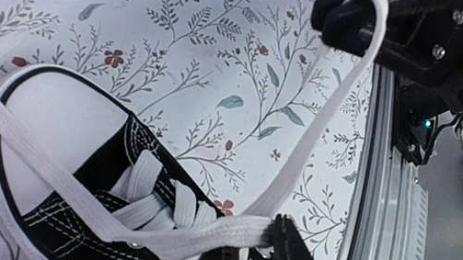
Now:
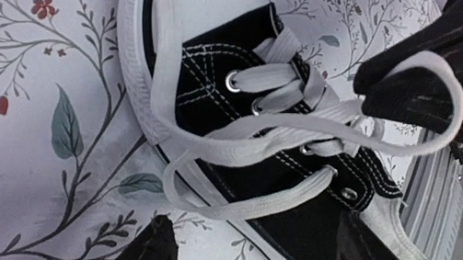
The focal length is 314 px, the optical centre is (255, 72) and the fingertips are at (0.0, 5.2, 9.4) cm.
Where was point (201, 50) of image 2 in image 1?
[58, 207]
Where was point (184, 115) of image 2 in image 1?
out of view
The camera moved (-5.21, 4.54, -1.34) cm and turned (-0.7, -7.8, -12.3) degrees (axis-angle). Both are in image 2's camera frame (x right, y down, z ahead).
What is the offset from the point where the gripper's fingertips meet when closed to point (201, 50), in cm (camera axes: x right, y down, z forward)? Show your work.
Same point in image 1: (58, 207)
Lens distortion: too large to triangulate
Depth: about 12.6 cm
Right of the camera = (x - centre x) * depth / focal length = (201 - 255) * 12.6 / 314 = -2.2 cm
Down from the camera = (y - centre y) * depth / focal length = (50 - 72) * 12.6 / 314 = -0.9 cm
From the fingertips = (right, down, depth) - fingertips = (-2.2, -0.9, 12.6) - (0.0, 5.2, 9.4) = (-2.2, -6.1, 3.2) cm
Would closing now pinch that exact spot? no
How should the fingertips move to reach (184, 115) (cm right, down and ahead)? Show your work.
Same point in image 1: out of view, so can't triangulate
Depth: about 12.4 cm
Right of the camera = (x - centre x) * depth / focal length = (184 - 255) * 12.4 / 314 = -2.8 cm
Down from the camera = (y - centre y) * depth / focal length = (115 - 72) * 12.4 / 314 = 1.7 cm
From the fingertips = (right, down, depth) - fingertips = (-2.8, 1.7, 12.4) - (0.0, 5.2, 9.4) = (-2.8, -3.5, 3.0) cm
Would closing now pinch that exact spot? no
